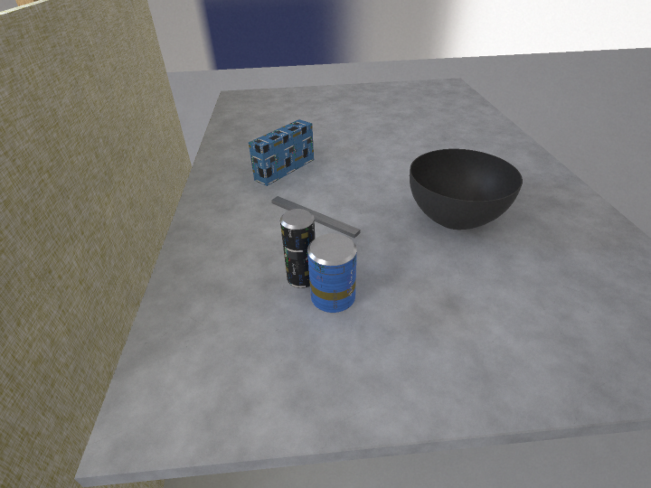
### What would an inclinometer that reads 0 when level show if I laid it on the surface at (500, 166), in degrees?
84°

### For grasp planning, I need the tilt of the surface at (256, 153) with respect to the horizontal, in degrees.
90°

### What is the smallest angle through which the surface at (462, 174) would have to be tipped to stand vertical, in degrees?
28°

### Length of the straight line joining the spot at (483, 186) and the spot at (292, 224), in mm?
463 millimeters

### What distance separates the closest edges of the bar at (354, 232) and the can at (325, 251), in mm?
129 millimeters

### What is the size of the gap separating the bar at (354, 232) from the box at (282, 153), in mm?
67 millimeters

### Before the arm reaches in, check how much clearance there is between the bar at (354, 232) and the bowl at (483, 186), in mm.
122 millimeters

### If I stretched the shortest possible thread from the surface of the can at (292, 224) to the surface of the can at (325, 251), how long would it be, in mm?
7 millimeters

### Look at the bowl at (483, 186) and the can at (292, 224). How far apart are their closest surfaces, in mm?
227 millimeters

